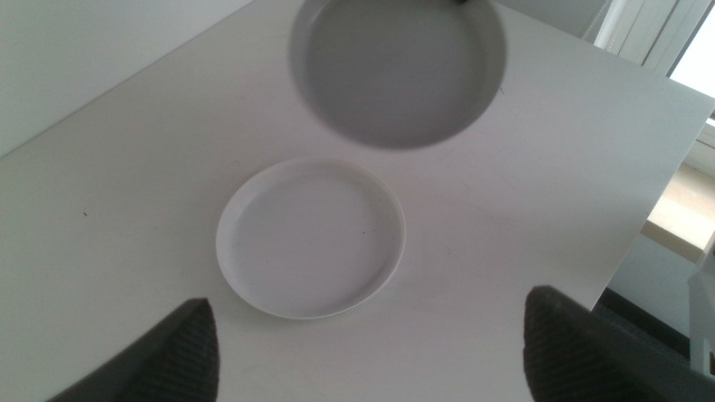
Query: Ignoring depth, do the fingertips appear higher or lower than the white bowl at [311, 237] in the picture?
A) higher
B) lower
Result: B
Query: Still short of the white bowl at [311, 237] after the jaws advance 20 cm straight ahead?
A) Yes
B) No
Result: A
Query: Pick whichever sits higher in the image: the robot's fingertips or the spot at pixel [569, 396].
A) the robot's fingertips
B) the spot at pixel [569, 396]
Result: A
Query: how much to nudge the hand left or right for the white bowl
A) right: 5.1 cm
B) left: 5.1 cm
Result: B
